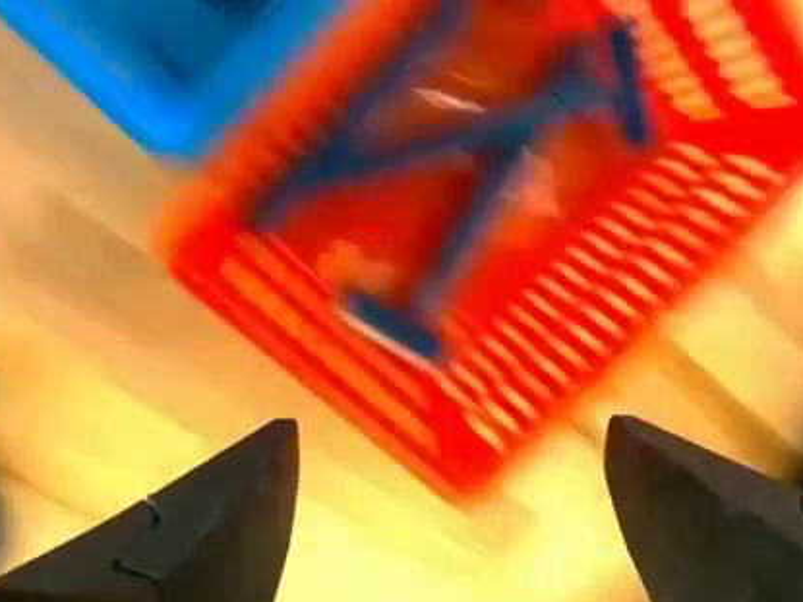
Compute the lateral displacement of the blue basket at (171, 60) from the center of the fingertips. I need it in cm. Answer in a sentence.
Measured left/right from the fingertips, the blue basket at (171, 60) sits 7.8cm to the left.
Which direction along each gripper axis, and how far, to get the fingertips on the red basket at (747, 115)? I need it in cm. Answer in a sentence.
In the gripper's own frame, the offset from the fingertips to the red basket at (747, 115) is 9.2cm to the right, 5.5cm up and 10.5cm forward.
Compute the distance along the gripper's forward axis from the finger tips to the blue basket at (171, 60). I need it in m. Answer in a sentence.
The approach depth from the fingertips to the blue basket at (171, 60) is about 0.100m.
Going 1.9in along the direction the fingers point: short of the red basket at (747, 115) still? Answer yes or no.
Yes.
